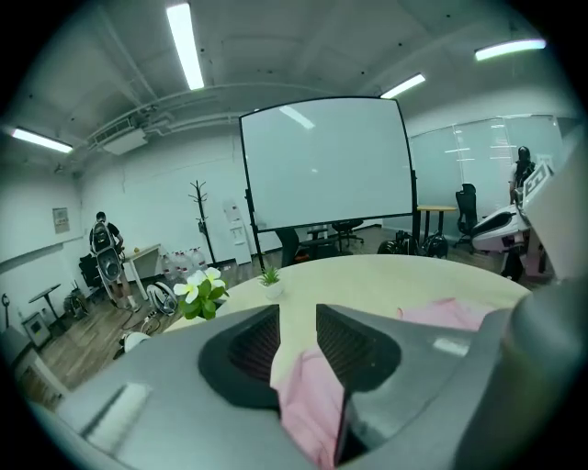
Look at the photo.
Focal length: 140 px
The coat stand at (202, 225): more than 3 metres from the lens or not? Answer: No
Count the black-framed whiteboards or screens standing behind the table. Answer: There is one.
Which object has the greater depth, the point at (274, 262) or the large white projection screen at (326, 166)? Answer: The point at (274, 262)
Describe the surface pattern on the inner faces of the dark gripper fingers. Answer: Fine parallel ridges
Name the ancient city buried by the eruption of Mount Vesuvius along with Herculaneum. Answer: Pompeii
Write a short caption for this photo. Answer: Robot gripper holding pink cloth over a round table
